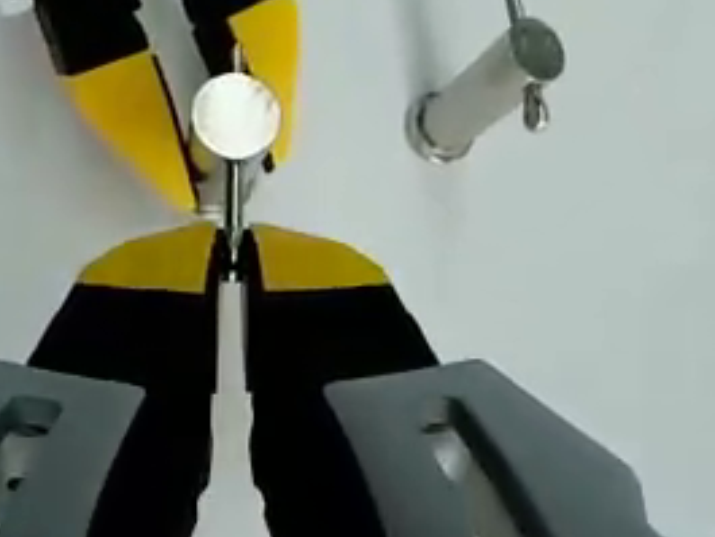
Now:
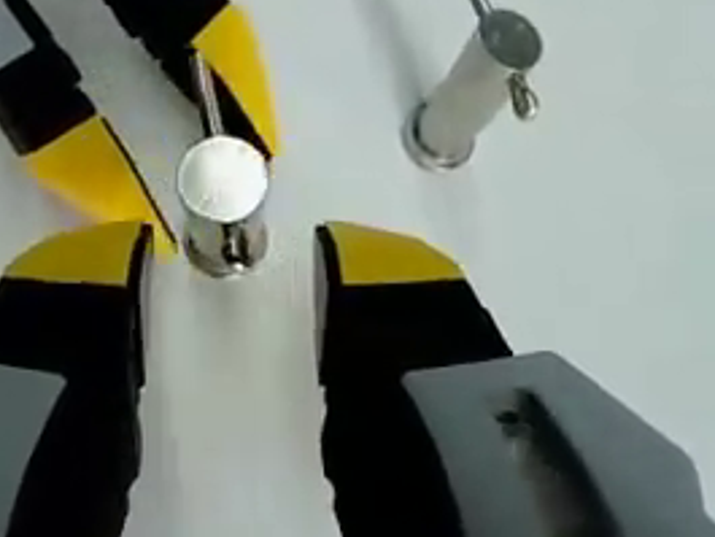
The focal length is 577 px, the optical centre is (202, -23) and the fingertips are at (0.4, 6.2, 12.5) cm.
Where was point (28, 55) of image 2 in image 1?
out of view
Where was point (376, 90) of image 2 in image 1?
[391, 69]
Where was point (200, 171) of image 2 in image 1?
[213, 103]
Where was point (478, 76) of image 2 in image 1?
[494, 78]
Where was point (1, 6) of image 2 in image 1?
out of view
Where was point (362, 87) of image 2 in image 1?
[380, 64]
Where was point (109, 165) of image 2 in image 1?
[150, 107]
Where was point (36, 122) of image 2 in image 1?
[81, 45]
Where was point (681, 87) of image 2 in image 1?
[674, 140]
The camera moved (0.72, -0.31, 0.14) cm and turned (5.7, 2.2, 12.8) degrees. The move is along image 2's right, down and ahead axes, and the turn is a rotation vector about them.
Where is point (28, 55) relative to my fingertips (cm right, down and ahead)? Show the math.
Match in image 1: out of view, so can't triangulate
Depth by eye ≈ 13.9 cm
Right of the camera ≈ -4.4 cm
Down from the camera ≈ 2.0 cm
From the fingertips = (right, down, depth) - fingertips = (-4.4, 2.0, 13.9) - (0.4, 6.2, 12.5) = (-4.8, -4.2, 1.4) cm
If I closed now, would that point be between the fingertips? no
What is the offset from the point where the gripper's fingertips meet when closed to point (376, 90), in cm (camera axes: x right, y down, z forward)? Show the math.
Match in image 1: (391, 69)
Lens distortion: too large to triangulate
Depth by eye ≈ 19.9 cm
Right of the camera ≈ 6.3 cm
Down from the camera ≈ 4.1 cm
From the fingertips = (right, down, depth) - fingertips = (6.3, 4.1, 19.9) - (0.4, 6.2, 12.5) = (5.9, -2.1, 7.4) cm
If I closed now, would that point be between the fingertips? no
